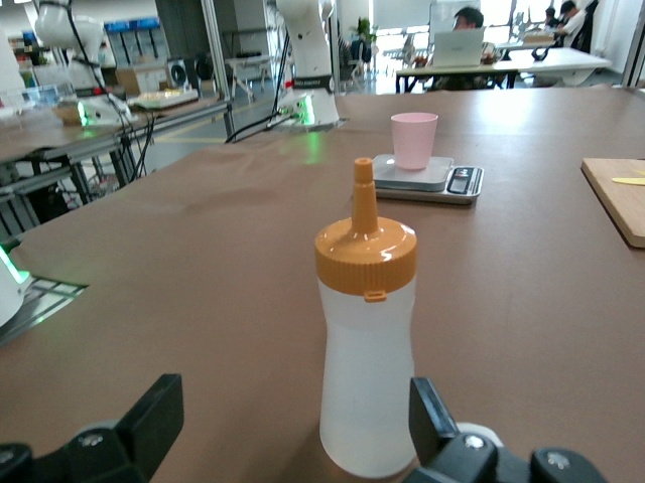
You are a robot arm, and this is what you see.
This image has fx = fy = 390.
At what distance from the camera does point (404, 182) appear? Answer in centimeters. 63.0
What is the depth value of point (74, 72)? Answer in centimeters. 150.3
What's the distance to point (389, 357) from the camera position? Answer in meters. 0.211
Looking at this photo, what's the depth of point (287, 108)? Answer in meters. 1.190
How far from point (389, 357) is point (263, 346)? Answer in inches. 7.1
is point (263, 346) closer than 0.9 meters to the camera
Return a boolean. True
